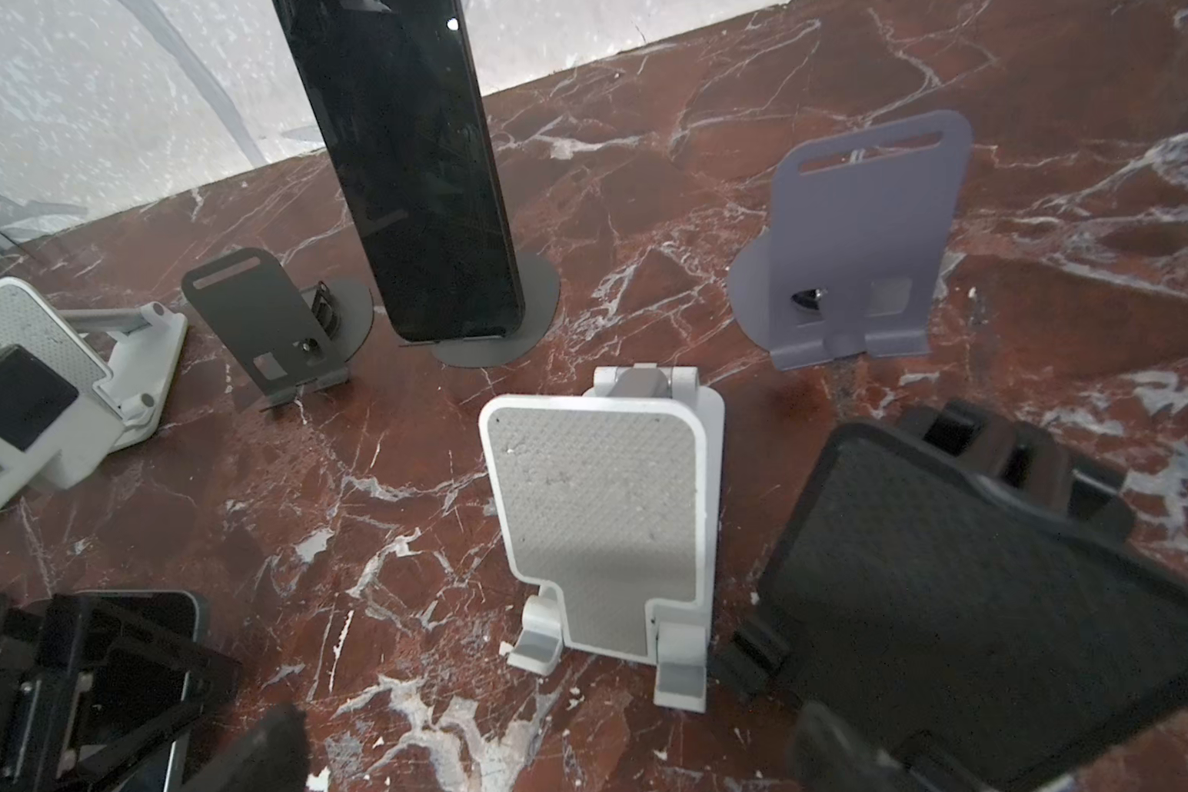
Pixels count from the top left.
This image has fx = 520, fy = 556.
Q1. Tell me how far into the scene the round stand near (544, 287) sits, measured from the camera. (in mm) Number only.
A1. 304

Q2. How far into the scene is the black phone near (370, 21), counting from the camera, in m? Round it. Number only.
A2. 0.19

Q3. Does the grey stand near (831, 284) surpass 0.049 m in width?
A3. yes

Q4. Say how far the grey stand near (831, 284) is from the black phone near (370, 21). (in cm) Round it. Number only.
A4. 20

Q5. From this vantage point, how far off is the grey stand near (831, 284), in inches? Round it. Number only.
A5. 8

